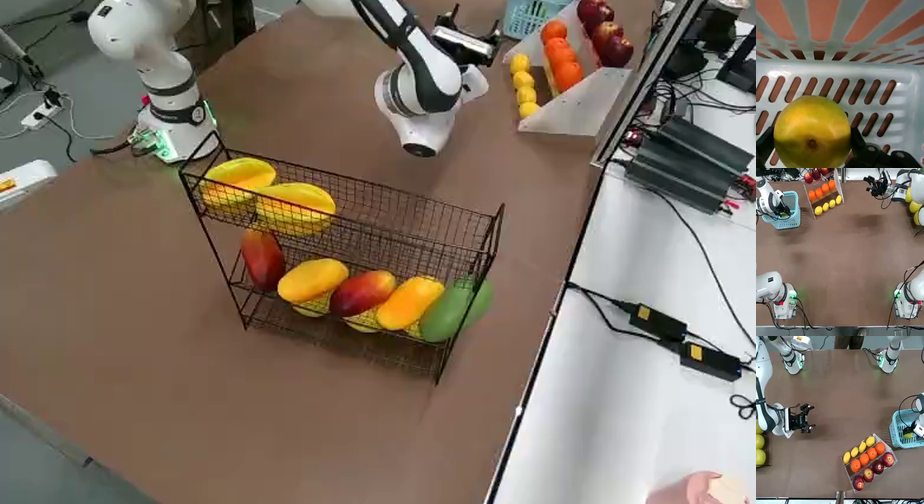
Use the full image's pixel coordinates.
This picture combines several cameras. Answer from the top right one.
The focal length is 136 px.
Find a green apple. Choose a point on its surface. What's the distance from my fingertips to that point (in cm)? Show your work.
Where the fingertips would meet: pixel (814, 130), depth ≈ 15.6 cm
Green apple: pixel (812, 129), depth ≈ 11.4 cm
Ahead = object depth − fingertip depth = 11.4 − 15.6 = -4.2 cm
Right of the fingertips ≈ 0.1 cm
Down from the fingertips ≈ -1.4 cm
Distance = √(ahead² + right² + down²) = √((-4.2)² + 0.1² + (-1.4)²) = 4.4 cm
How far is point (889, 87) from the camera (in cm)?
18.8
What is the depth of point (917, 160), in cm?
18.2
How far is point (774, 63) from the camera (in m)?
0.178
